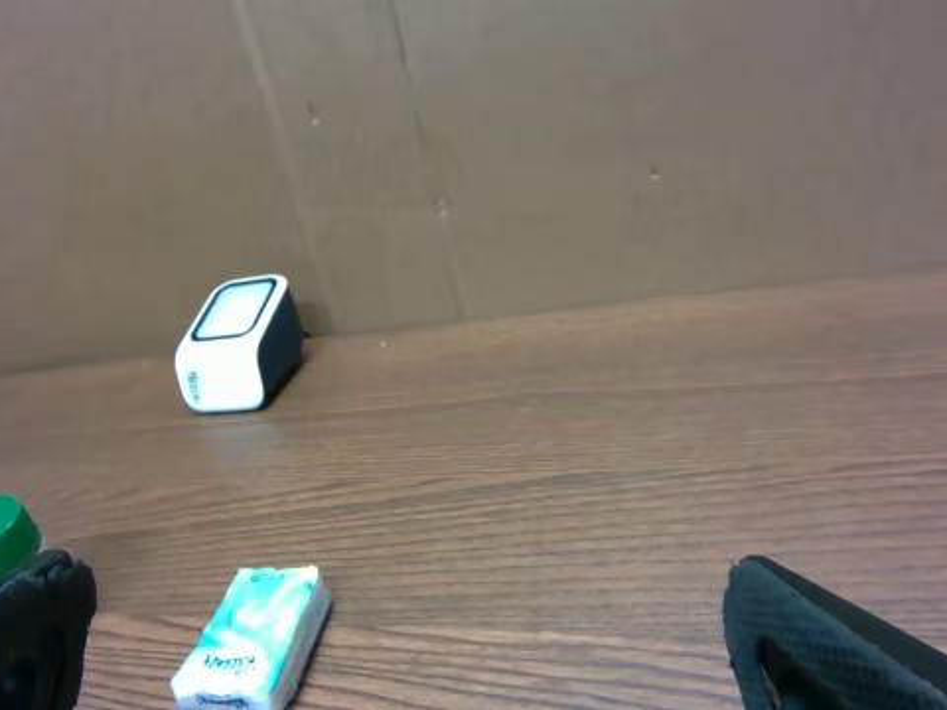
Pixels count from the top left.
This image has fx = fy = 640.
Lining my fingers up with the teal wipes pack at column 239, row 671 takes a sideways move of 3.2 in to the left.
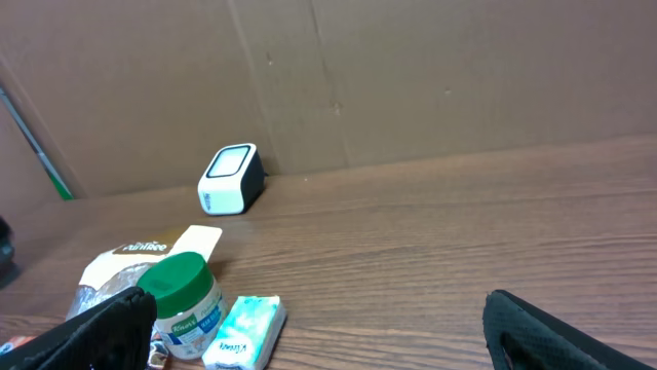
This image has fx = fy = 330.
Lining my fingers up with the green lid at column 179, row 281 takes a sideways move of 5.3 in to the left.
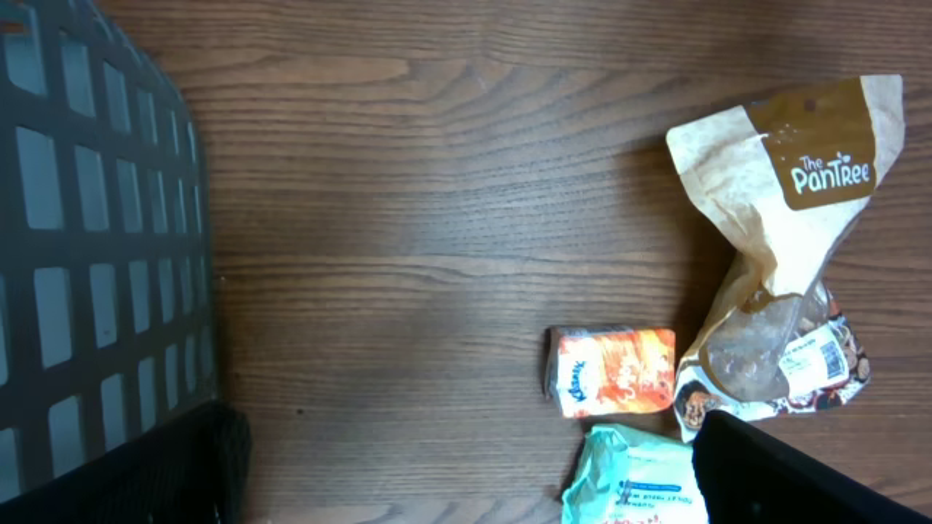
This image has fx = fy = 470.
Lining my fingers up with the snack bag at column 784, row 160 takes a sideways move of 6.6 in to the right.
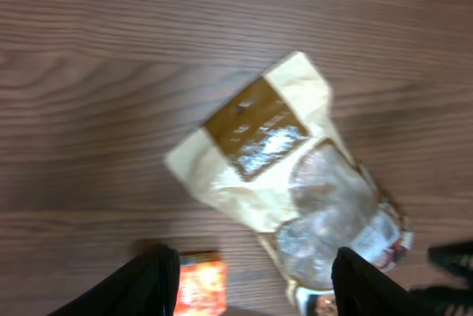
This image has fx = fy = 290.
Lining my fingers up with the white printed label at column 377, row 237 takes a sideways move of 4.5 in to the right.
